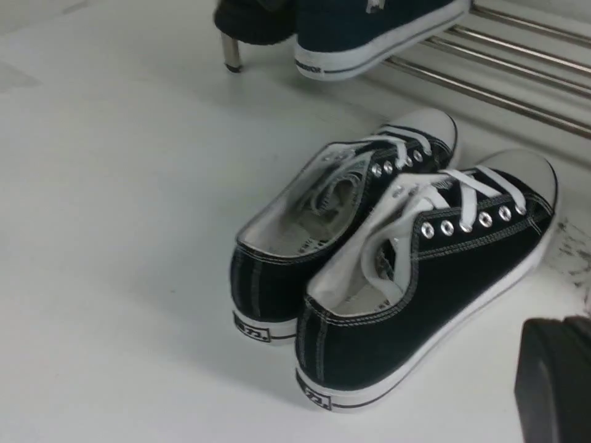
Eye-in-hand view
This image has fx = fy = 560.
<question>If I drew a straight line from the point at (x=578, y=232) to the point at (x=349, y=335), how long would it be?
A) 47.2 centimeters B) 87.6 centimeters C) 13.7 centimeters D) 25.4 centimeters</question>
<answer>D</answer>
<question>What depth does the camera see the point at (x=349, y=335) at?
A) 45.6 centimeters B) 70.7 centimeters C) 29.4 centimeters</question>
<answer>C</answer>
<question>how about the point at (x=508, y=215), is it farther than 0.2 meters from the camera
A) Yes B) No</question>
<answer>A</answer>
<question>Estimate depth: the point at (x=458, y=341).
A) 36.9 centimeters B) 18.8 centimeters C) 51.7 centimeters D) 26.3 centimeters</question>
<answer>A</answer>
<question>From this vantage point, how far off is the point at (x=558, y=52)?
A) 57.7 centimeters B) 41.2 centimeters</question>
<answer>A</answer>
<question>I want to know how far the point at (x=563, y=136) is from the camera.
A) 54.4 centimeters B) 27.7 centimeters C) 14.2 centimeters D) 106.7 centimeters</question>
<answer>A</answer>
